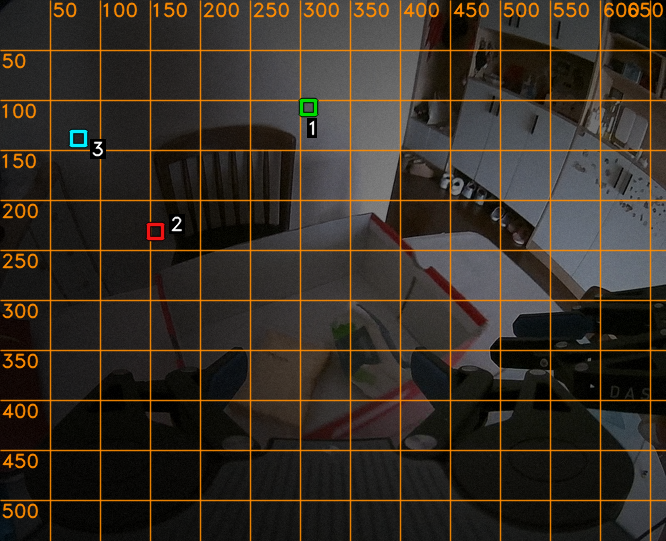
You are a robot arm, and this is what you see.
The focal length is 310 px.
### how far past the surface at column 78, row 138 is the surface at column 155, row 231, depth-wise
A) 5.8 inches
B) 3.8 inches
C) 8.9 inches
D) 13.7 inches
D

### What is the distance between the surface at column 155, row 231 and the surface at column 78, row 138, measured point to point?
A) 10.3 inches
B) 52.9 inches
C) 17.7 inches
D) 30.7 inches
C

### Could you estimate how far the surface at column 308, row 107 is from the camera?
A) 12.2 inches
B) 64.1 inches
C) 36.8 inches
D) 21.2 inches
C

